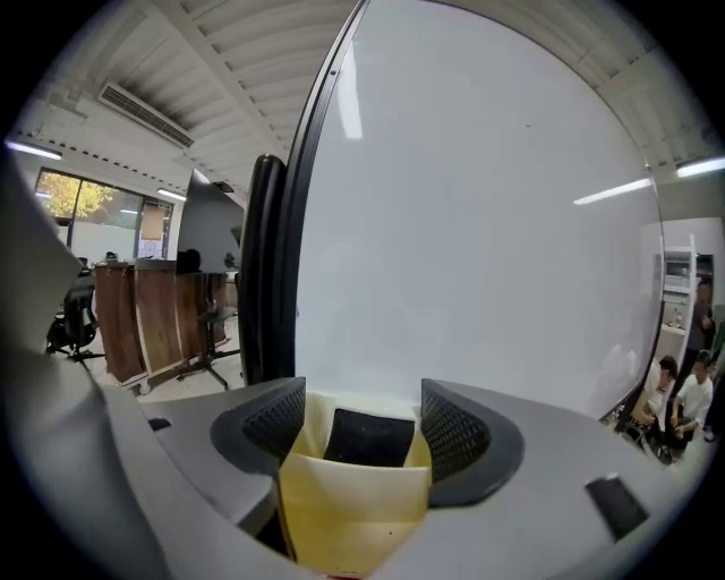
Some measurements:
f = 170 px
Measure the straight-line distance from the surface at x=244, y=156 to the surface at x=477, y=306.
~356.4 cm
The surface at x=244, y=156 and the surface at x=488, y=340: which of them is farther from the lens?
the surface at x=244, y=156
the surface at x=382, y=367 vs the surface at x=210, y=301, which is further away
the surface at x=210, y=301
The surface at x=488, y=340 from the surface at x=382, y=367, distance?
~7.9 cm
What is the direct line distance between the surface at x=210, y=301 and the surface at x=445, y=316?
~193.3 cm
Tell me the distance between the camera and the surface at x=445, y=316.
~10.6 cm
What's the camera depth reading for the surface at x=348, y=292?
~11.1 cm
